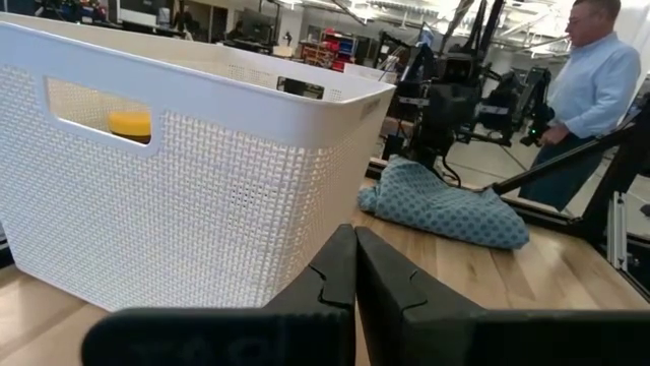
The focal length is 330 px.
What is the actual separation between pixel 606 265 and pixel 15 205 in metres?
0.793

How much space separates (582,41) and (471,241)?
1.846 meters

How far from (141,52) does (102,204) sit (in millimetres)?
248

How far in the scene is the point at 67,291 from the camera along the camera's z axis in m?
0.286

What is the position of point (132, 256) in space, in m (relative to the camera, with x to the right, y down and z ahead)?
(-0.147, 0.053, 0.246)

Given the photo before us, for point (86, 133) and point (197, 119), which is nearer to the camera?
point (197, 119)

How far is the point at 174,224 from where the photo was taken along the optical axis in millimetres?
217

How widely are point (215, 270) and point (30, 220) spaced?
0.576 feet

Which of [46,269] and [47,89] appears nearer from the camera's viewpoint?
[47,89]

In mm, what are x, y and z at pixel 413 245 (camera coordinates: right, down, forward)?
(130, 90, 495)

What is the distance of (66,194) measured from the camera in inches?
9.47

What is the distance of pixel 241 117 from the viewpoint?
0.171 metres

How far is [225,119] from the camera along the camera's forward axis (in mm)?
174

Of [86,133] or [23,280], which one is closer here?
[86,133]

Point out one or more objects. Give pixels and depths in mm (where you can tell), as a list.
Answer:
- yellow cap (129, 124): 332 mm
- person (588, 70)

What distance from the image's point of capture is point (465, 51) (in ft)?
1.751

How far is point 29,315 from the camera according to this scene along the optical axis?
26.5 cm

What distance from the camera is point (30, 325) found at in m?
0.258
